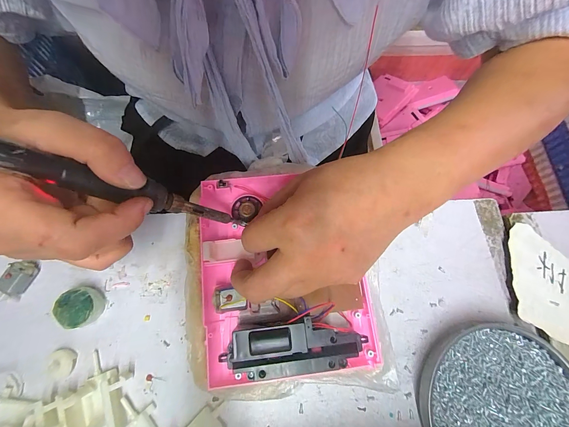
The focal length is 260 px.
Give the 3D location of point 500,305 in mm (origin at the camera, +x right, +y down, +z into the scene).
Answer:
(214, 91, 257)

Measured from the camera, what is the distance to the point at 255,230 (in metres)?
0.171

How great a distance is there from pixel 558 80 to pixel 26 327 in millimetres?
471

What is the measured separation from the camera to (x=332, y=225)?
6.02 inches

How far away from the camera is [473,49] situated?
23.3 cm

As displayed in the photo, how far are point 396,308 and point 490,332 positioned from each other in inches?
3.21

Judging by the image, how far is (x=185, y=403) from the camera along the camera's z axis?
0.218 m

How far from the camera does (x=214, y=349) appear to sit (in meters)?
0.202

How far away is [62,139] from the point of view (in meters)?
0.135

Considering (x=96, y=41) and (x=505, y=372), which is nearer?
(x=96, y=41)

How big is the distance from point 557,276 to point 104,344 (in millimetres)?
436

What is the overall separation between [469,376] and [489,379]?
1.9 cm

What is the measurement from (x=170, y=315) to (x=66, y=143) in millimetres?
165

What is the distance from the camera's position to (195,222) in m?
0.222

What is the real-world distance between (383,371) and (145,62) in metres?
0.301

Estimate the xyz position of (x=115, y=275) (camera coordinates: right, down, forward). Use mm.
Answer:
(-160, 59, 245)

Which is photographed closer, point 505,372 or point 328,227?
point 328,227

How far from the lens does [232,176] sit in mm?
243

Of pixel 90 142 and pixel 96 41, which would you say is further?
pixel 96 41

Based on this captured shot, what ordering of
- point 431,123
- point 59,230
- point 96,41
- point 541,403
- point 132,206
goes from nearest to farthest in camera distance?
point 59,230 < point 132,206 < point 431,123 < point 96,41 < point 541,403

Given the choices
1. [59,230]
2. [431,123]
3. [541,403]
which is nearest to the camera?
[59,230]

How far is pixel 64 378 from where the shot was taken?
217 mm

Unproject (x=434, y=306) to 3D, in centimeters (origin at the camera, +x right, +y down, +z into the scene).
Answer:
(14.6, 9.0, 25.2)
